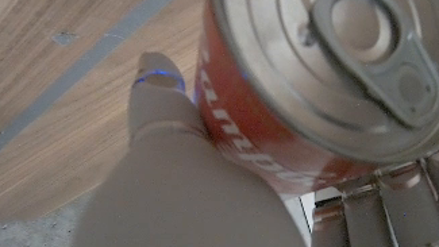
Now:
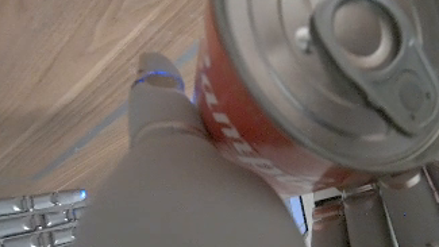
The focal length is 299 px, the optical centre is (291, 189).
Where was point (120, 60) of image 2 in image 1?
[24, 11]
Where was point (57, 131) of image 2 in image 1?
out of view
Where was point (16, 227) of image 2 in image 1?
out of view
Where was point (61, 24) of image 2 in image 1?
out of view
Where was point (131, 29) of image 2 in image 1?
out of view
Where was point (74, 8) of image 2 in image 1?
out of view
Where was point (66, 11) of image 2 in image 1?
out of view
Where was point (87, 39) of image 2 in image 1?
out of view
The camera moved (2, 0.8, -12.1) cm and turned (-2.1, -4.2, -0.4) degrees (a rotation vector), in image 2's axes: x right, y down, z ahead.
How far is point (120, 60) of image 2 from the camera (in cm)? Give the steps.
In image 1: (24, 11)
Lens distortion: small, but non-square pixels can throw off triangulation
Depth by eye ~ 35.6 cm
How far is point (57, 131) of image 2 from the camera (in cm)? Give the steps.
In image 1: out of view, so can't triangulate
Depth by eye ~ 46.7 cm
